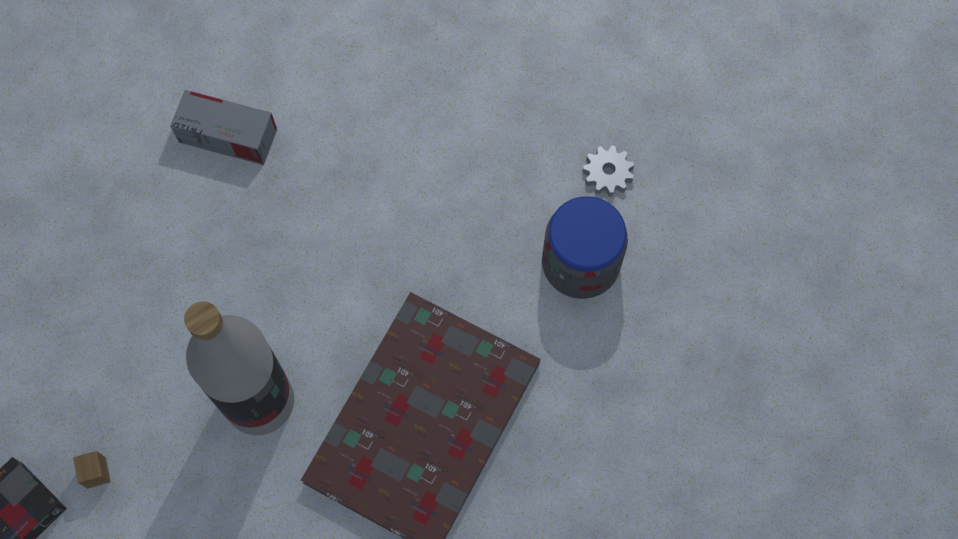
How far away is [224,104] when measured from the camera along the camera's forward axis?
57.37 inches

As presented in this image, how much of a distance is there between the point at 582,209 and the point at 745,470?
0.322m

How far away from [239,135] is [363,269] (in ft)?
0.663

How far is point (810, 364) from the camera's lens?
1.404 meters

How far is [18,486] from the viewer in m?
1.331

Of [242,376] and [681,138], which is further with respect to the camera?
[681,138]

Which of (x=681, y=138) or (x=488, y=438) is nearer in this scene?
(x=488, y=438)

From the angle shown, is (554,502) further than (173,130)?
No

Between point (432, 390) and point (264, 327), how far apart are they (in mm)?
200

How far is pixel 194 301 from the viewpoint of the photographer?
142.9cm

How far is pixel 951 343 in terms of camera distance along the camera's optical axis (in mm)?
1412

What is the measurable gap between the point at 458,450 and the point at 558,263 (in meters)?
0.221

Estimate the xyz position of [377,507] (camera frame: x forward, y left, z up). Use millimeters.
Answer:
(1336, 104, -244)

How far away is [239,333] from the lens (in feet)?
3.875

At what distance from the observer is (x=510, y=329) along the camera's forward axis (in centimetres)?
141.8

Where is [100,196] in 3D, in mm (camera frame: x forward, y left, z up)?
(1470, 427, 82)

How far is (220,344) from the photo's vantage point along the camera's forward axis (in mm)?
1142
